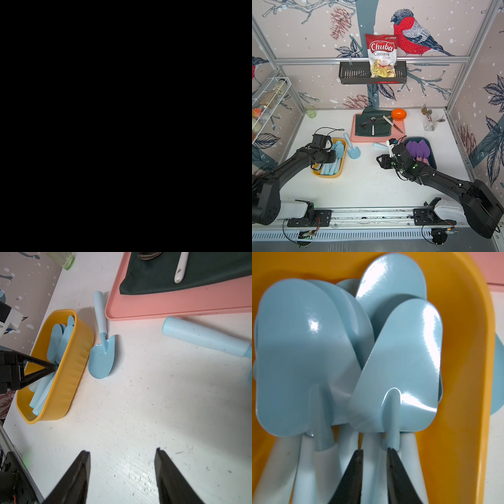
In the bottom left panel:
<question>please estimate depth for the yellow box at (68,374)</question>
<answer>Roughly 29.1 centimetres.</answer>
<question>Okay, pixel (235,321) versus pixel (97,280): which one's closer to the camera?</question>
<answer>Pixel (235,321), it seems.</answer>
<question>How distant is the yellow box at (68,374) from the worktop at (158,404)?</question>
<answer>The distance is about 19.1 centimetres.</answer>
